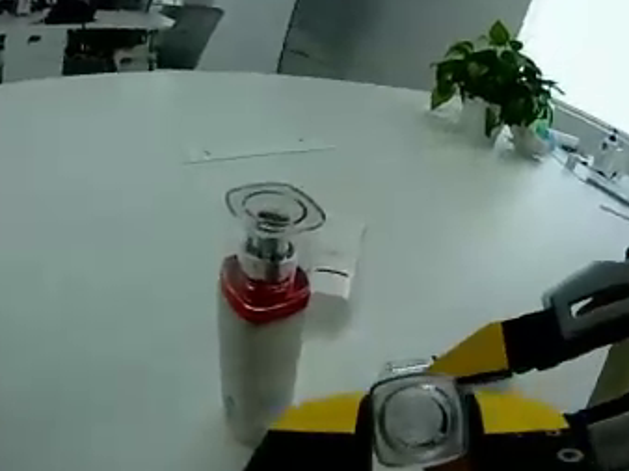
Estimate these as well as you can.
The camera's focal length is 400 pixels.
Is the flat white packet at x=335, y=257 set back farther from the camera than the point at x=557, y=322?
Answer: yes
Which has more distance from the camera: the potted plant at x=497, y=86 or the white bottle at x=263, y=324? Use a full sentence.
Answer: Comparing the white bottle at x=263, y=324 with the potted plant at x=497, y=86, the object at greater depth is the potted plant.
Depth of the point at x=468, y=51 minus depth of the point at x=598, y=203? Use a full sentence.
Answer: How much farther the point at x=468, y=51 is than the point at x=598, y=203 from the camera: 229 mm.
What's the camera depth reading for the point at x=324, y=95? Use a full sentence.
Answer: The point at x=324, y=95 lies at roughly 1128 mm from the camera.
